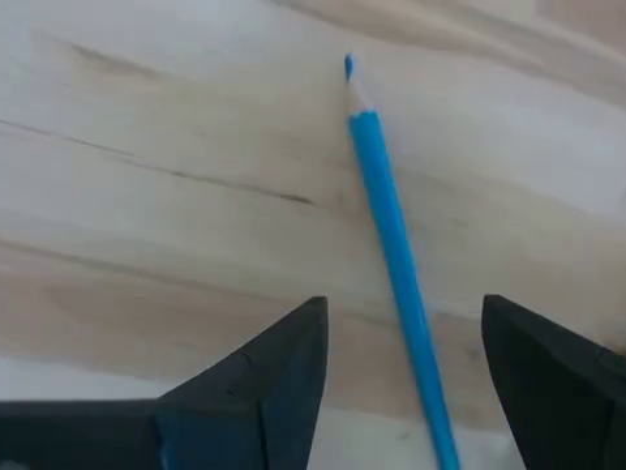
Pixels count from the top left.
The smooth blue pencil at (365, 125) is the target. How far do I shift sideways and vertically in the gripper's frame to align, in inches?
Left by 0.4 inches; up by 1.7 inches.
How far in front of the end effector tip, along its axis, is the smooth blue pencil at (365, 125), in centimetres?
Approx. 1.8 centimetres.
